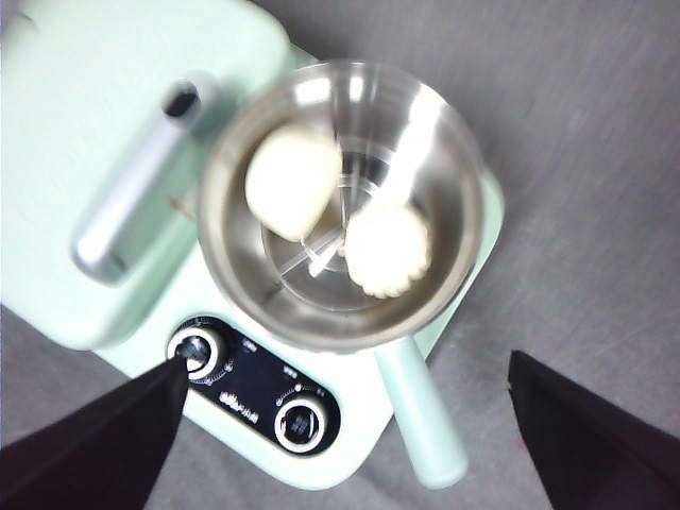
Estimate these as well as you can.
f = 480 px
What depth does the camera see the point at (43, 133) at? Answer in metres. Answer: 0.322 metres
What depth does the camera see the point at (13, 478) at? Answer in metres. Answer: 0.070 metres
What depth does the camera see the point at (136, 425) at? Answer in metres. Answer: 0.097 metres
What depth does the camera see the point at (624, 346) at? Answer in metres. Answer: 0.384 metres
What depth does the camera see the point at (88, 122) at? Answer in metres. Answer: 0.322 metres
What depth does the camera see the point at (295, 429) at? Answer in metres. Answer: 0.311 metres
